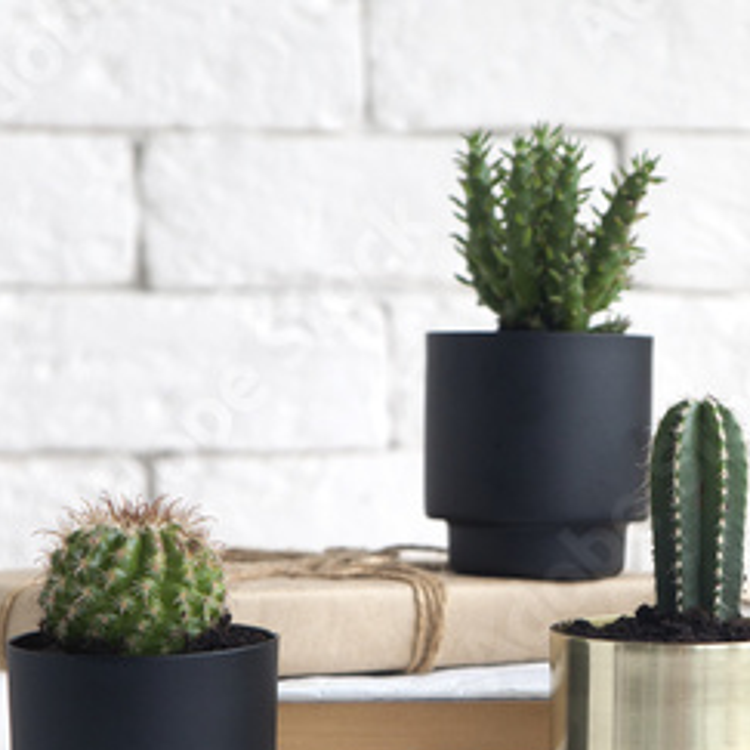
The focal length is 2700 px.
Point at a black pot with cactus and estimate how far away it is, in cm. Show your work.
Pixel: (541, 368)
Endpoints: (532, 575), (550, 128)
Apparent size = √((550 − 532)² + (575 − 128)²) = 447 px
Physical size ≈ 15.2 cm
Depth = focal length × physical size / apparent size = 2700 × 15.2 / 447 = 91.8 cm
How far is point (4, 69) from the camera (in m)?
1.354
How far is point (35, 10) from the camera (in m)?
1.354
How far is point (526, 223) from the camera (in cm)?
90.1
